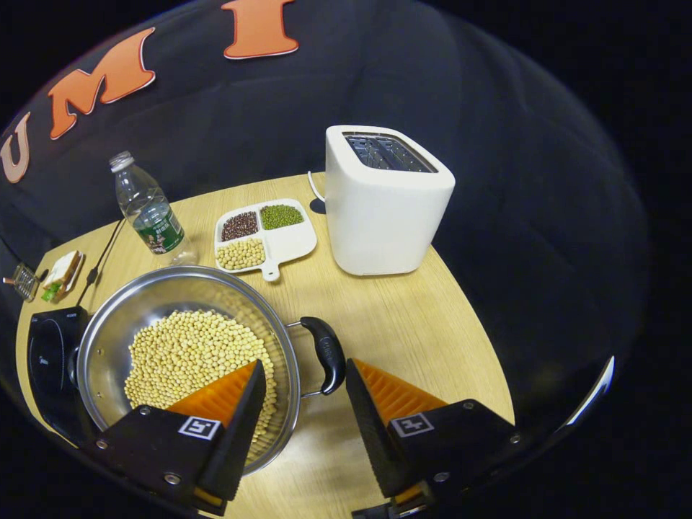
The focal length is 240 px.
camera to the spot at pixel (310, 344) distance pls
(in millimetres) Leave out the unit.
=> 226
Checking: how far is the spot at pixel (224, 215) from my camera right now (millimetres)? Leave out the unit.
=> 349
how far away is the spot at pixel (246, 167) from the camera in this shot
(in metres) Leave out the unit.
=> 0.473
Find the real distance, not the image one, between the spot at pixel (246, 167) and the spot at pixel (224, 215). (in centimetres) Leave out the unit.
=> 20.6
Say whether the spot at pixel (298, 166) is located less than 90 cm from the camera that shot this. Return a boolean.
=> True
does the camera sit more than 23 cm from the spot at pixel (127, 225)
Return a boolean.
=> True
